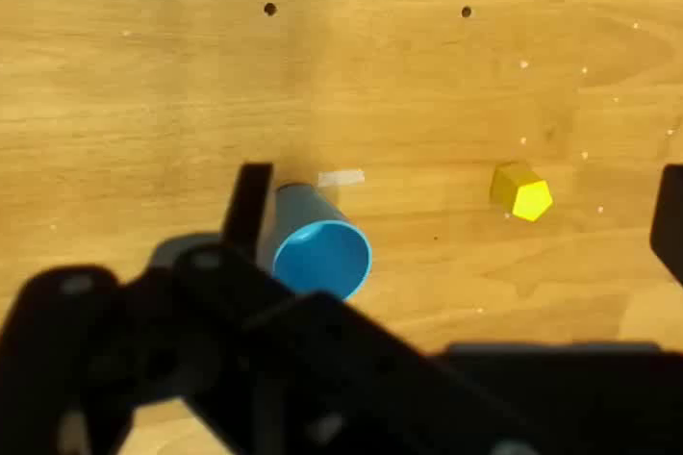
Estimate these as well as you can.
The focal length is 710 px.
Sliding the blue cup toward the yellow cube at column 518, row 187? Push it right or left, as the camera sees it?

right

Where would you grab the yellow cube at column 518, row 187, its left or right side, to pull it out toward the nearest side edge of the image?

right

